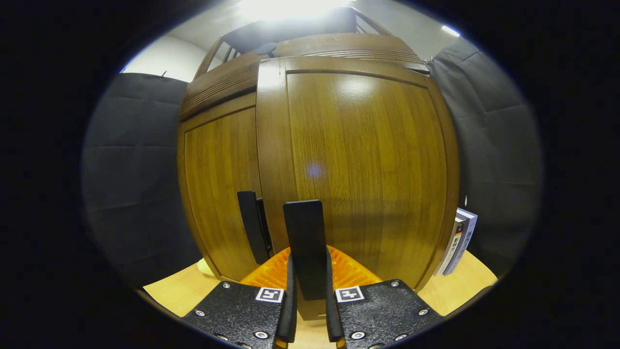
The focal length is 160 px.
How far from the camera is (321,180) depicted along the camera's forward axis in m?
0.178

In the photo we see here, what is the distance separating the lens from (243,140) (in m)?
0.254

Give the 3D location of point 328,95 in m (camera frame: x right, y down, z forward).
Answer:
(0.022, -0.119, 0.170)

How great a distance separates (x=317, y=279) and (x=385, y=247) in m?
0.118

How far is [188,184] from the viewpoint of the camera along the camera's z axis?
0.950ft

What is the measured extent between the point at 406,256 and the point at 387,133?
0.214 metres

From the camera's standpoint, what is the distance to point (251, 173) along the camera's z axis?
0.254 m

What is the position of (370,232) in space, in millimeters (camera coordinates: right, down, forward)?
(79, 81, 183)

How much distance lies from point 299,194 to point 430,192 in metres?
0.184

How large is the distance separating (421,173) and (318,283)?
7.73 inches

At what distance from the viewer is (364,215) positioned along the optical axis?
182 mm

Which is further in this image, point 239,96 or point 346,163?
point 239,96

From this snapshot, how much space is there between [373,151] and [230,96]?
0.291 meters

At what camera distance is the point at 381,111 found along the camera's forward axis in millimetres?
169

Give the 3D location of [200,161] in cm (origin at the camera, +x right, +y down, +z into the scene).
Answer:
(-24.4, -4.3, 27.8)

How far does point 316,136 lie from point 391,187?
0.386 feet

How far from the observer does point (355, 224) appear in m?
0.183

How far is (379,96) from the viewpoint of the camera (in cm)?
16.6

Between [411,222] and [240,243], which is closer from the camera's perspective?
[411,222]

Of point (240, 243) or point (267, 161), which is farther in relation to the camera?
point (240, 243)

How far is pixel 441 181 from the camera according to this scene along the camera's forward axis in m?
0.169
